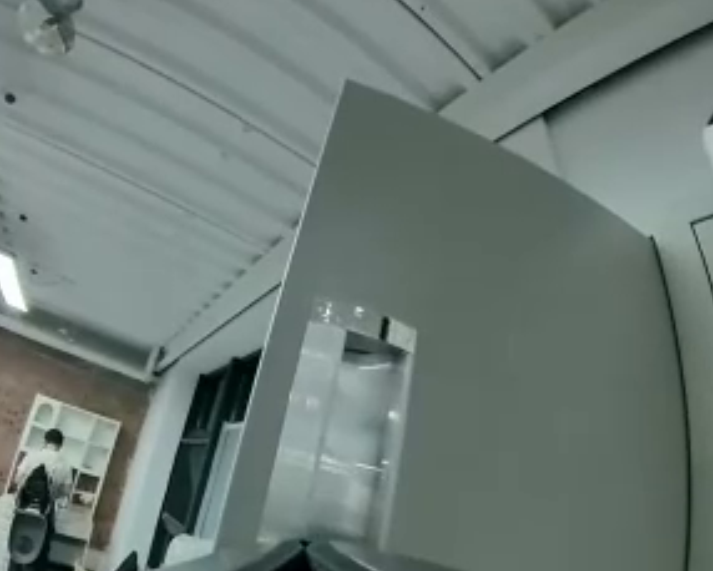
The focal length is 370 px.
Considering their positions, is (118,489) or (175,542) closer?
(175,542)

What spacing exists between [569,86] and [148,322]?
3.749 meters

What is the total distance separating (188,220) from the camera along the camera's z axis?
2.066 m

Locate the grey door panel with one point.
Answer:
(509, 387)

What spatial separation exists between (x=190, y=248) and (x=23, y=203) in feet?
3.997

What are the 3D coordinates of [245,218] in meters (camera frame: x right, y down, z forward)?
(-0.591, -0.376, 2.005)

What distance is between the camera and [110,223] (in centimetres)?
213.1

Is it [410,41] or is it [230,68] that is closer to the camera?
[410,41]

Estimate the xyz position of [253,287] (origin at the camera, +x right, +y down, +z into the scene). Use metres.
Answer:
(-0.644, 0.004, 2.315)

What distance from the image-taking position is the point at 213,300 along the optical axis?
2.879m

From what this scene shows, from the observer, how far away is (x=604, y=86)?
0.954 meters

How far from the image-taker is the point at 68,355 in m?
3.590

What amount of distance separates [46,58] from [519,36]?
174.4cm

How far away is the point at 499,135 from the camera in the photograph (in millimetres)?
1177

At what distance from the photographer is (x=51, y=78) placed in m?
1.272

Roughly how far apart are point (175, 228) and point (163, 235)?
5.90 inches

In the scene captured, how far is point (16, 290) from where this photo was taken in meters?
2.352

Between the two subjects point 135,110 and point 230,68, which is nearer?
point 230,68
